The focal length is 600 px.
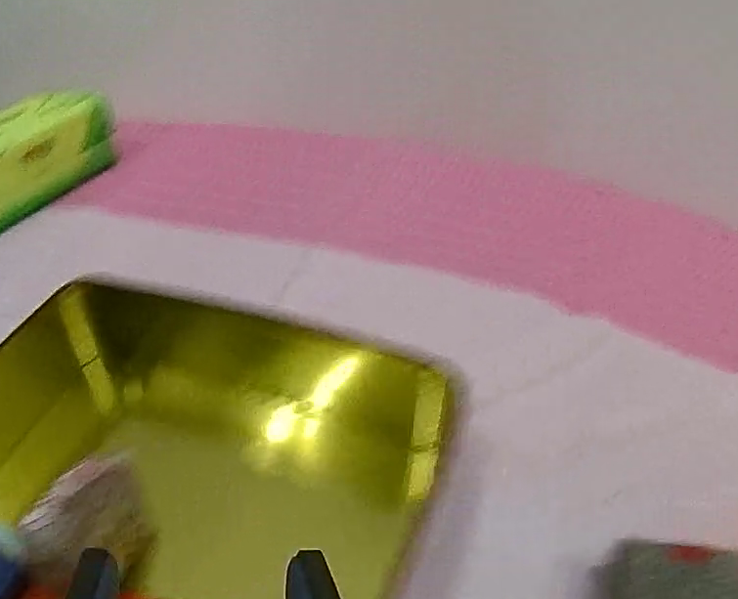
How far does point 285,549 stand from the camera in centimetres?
22.2

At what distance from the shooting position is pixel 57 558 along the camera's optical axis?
172 mm

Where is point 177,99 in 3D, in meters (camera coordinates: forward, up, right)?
(0.545, 0.201, -0.173)

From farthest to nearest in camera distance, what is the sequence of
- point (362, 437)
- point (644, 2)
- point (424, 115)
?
point (424, 115) → point (644, 2) → point (362, 437)

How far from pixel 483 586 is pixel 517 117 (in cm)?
37.2

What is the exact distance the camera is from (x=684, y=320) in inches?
13.75

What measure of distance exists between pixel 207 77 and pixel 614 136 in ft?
1.170

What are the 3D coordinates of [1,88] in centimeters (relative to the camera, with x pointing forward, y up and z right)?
(57.5, 26.7, -39.8)

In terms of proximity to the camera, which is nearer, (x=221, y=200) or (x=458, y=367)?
(x=458, y=367)

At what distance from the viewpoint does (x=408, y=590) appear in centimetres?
21.4

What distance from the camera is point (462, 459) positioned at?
263 millimetres

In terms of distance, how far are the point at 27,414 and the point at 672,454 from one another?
1.063 ft

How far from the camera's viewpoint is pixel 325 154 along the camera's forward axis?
481mm

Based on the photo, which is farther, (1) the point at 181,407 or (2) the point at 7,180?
(2) the point at 7,180

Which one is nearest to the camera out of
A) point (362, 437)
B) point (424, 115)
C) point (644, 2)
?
point (362, 437)

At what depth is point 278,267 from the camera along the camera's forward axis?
36.5 cm

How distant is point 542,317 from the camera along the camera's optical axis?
0.342m

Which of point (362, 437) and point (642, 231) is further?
point (642, 231)

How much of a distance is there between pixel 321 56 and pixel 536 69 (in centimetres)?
17.6

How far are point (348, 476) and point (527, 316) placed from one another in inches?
5.89

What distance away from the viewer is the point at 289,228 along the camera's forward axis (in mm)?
398

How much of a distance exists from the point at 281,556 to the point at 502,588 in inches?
3.60

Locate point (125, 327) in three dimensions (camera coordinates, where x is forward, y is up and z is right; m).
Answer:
(0.289, -0.013, -0.123)
